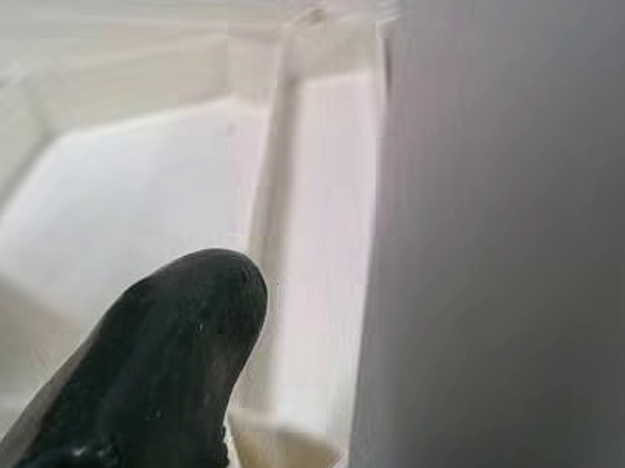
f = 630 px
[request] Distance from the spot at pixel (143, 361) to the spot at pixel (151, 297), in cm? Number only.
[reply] 1.7
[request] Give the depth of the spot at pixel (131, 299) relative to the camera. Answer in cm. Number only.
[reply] 8.4
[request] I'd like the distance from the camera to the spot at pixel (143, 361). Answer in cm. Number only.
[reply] 6.6
